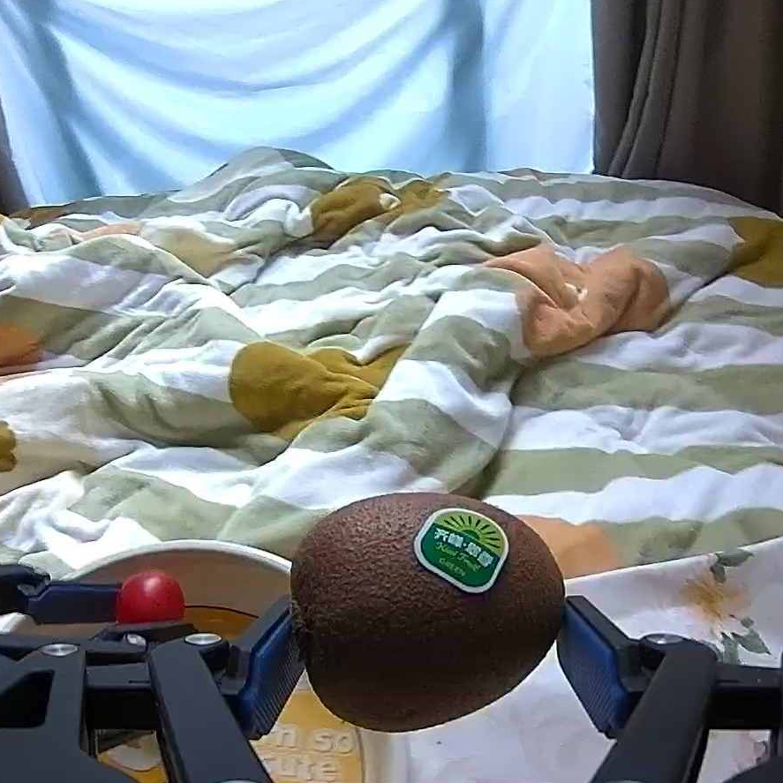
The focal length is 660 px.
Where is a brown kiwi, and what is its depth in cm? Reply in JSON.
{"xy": [402, 648], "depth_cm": 10.9}
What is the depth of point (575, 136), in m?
1.236
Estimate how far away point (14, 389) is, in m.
0.644
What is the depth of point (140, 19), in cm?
103.8
